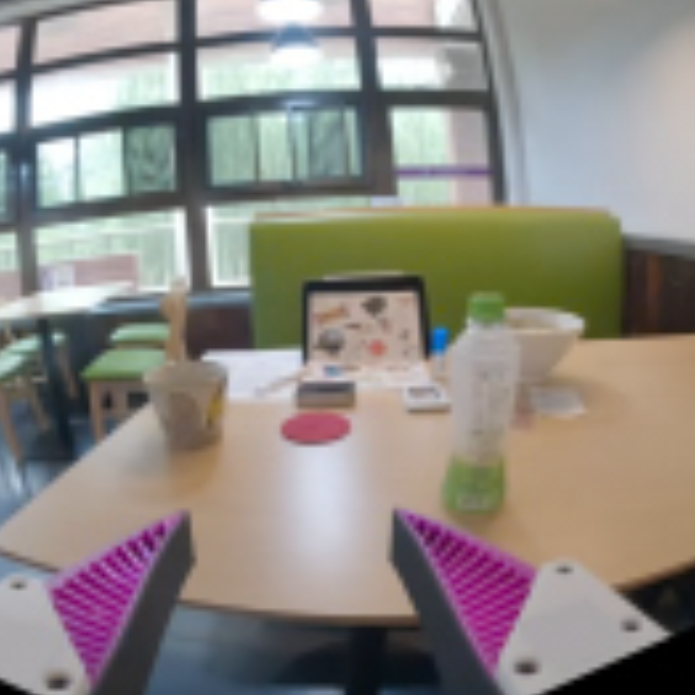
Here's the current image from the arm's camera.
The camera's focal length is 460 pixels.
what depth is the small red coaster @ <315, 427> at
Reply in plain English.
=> From where the picture was taken, the small red coaster @ <315, 427> is about 0.602 metres away.
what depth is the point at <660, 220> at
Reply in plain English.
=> From where the picture was taken, the point at <660, 220> is about 1.481 metres away.
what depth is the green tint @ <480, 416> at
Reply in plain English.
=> From where the picture was taken, the green tint @ <480, 416> is about 0.373 metres away.
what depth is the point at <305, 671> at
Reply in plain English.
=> From where the picture was taken, the point at <305, 671> is about 0.997 metres away.
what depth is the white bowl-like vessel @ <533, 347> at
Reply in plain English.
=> From where the picture was taken, the white bowl-like vessel @ <533, 347> is about 0.647 metres away.
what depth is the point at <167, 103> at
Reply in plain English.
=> From where the picture was taken, the point at <167, 103> is about 2.925 metres away.
